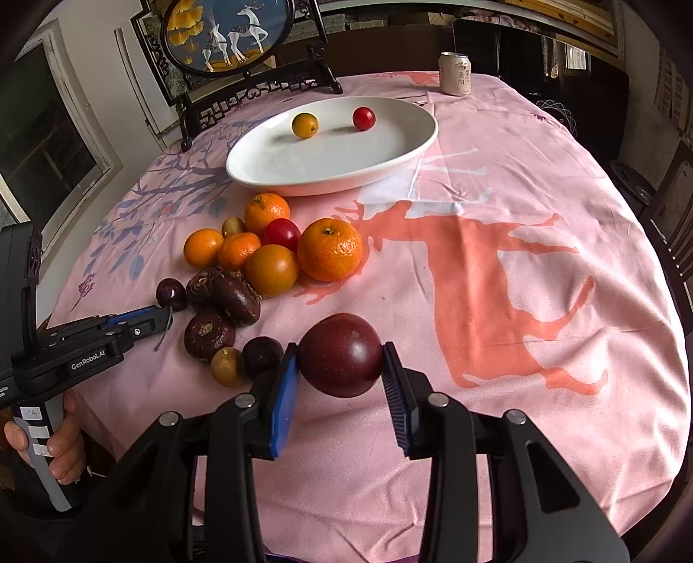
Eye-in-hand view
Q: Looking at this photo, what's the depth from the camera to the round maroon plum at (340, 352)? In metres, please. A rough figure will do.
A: Maybe 0.11 metres.
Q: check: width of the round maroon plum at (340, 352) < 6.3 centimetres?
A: Yes.
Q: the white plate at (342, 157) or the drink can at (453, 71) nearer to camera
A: The white plate is closest.
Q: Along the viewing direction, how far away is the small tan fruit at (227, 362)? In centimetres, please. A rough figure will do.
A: I'd say 15 centimetres.
